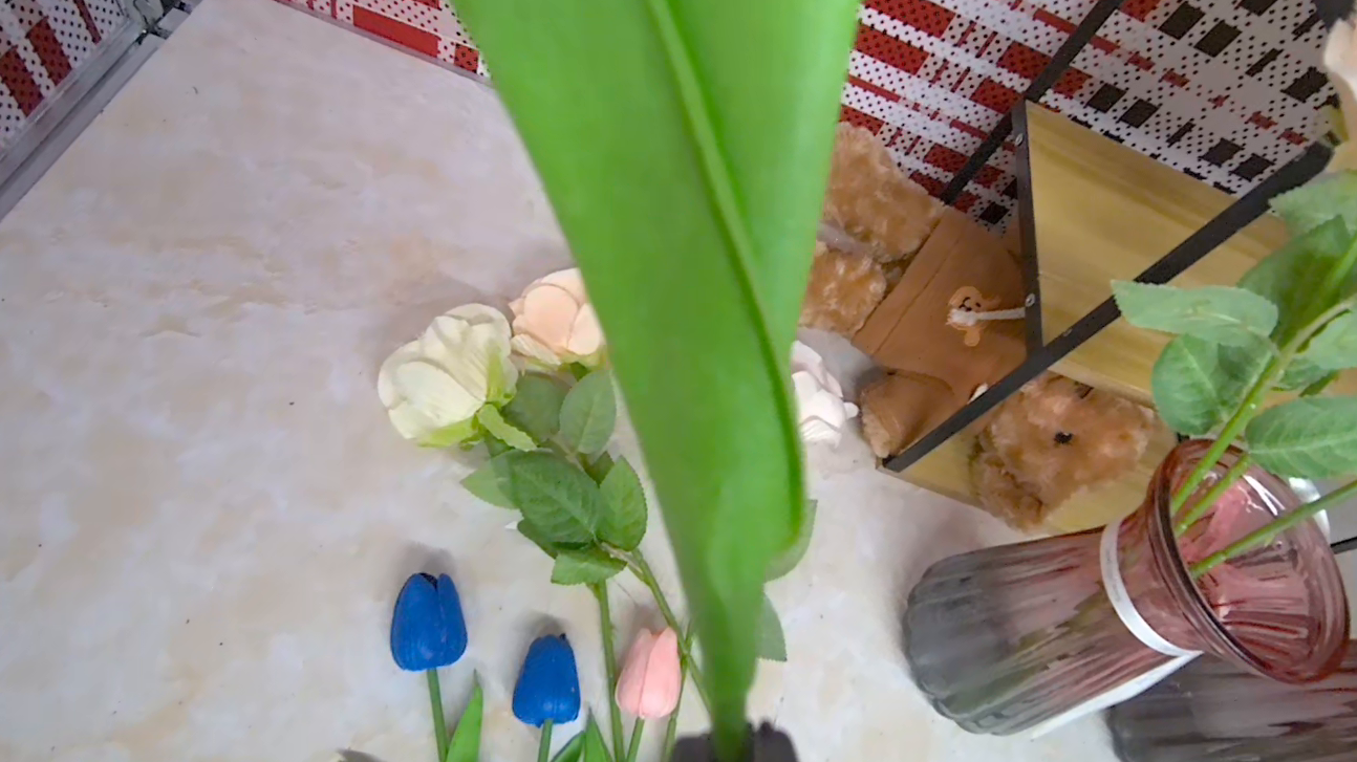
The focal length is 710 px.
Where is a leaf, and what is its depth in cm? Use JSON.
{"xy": [1319, 437], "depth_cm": 26.8}
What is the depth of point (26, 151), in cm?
45.7
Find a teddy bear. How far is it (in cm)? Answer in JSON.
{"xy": [914, 284], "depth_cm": 48.8}
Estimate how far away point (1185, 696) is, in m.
0.445
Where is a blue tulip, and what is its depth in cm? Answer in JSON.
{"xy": [543, 695], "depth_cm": 36.4}
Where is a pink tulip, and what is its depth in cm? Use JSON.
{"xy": [648, 686], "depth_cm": 37.9}
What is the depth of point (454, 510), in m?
0.416
